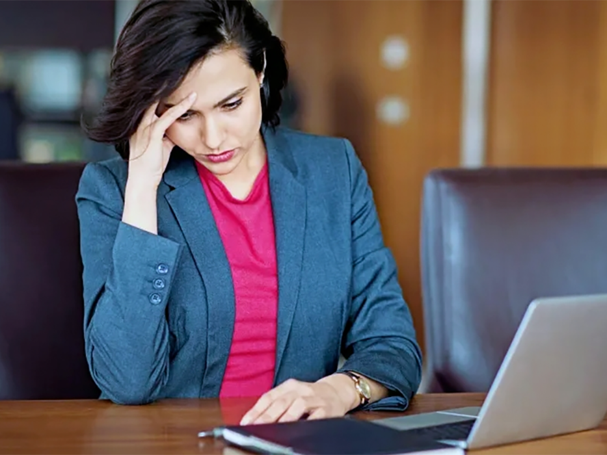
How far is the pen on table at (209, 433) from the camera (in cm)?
255.1
